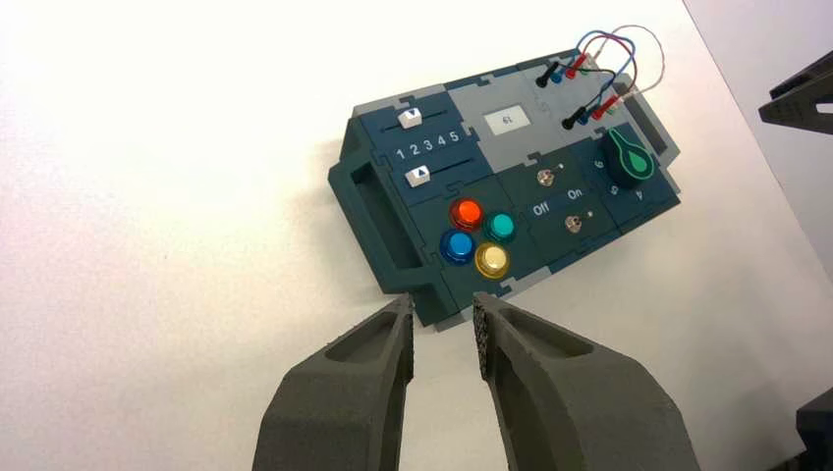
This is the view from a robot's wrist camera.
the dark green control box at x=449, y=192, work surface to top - 10.6 cm.
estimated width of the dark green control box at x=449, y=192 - 21.6 cm.
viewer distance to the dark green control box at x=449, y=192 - 38.9 cm.
